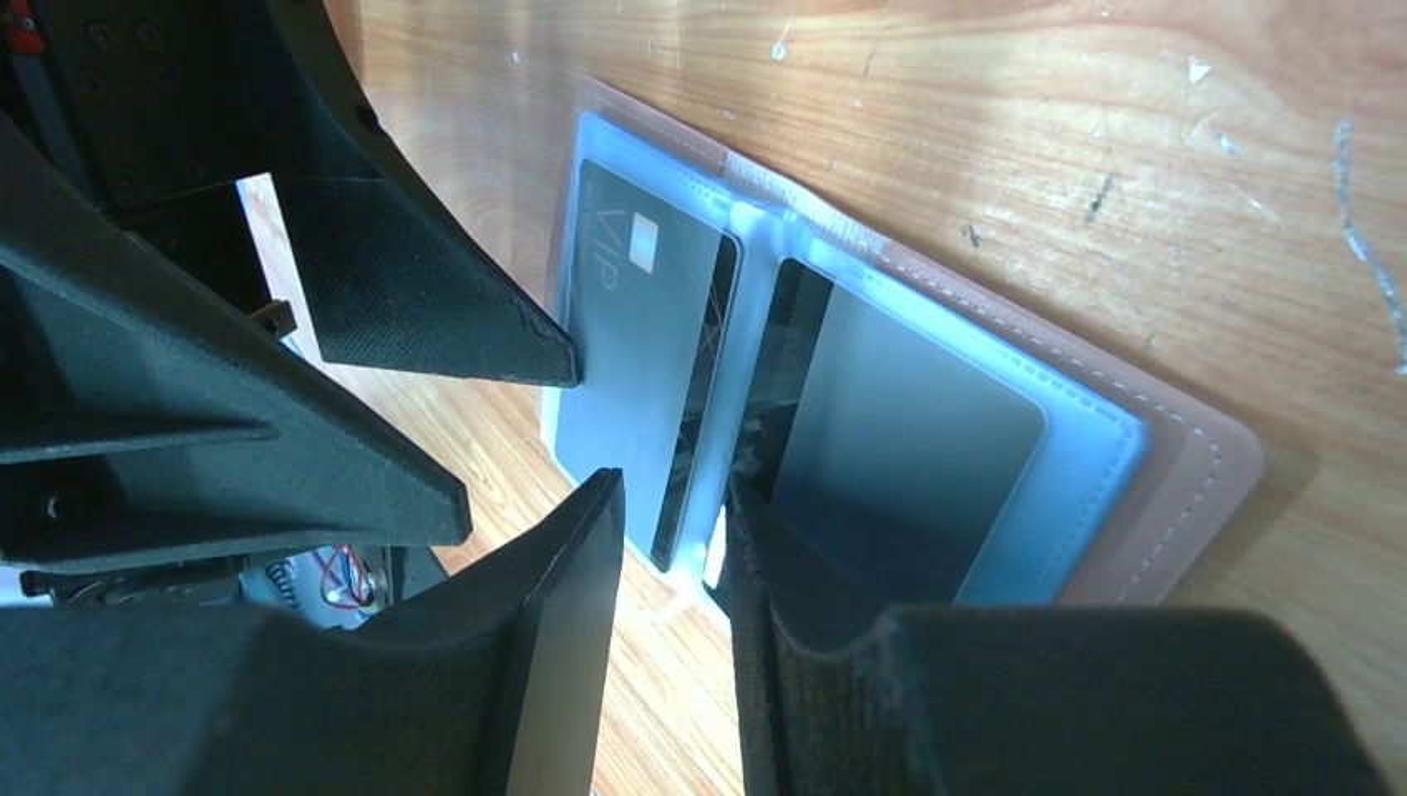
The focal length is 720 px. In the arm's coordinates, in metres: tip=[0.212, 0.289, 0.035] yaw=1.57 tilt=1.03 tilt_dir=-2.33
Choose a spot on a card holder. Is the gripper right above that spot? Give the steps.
Card holder: at (1188, 485)
Going straight down, the gripper lands at: (703, 477)
Gap right in the picture ~ 0.085 m
Gap up in the picture ~ 0.021 m
Picture right, in the arm's axes = (cos(yaw), sin(yaw)) = (cos(1.57), sin(1.57)) = (0.001, 1.000)
Picture up, in the arm's axes = (-sin(yaw), cos(yaw)) = (-1.000, 0.001)
Move = gap right * picture right + gap up * picture up = 0.085 * (0.001, 1.000) + 0.021 * (-1.000, 0.001) = (-0.021, 0.085) m
Target = tip + move = (0.212, 0.289) + (-0.021, 0.085) = (0.191, 0.374) m
Length of the move = sqrt((-0.021)**2 + 0.085**2) = 0.088 m
Lined up (within 0.02 m)? 0.088 >= 0.02, so no
